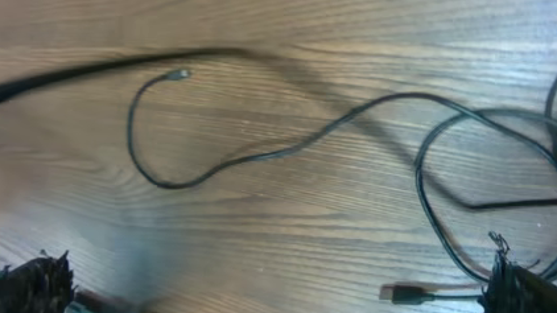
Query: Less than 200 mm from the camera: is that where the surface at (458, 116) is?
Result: no
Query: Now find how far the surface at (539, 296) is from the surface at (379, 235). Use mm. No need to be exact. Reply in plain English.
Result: Straight line: 333 mm.
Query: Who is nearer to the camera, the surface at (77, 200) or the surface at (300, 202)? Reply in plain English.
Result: The nearer one is the surface at (300, 202).
